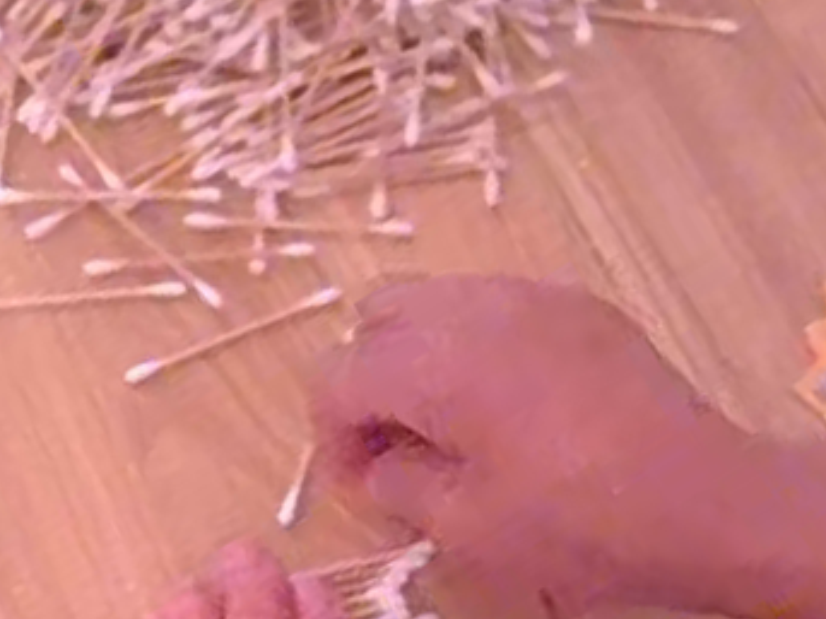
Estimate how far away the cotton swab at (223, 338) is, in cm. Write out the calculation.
Edge pixels: (124, 380), (342, 292)
Physical span: about 7.3 cm
Span in the image = sqrt((342 - 124)^2 + (380 - 292)^2) = 235 px
Focal length: about 1540 px
Distance = focal length * physical span / span in the image = 1540 * 7.3 / 235 = 47.8 cm
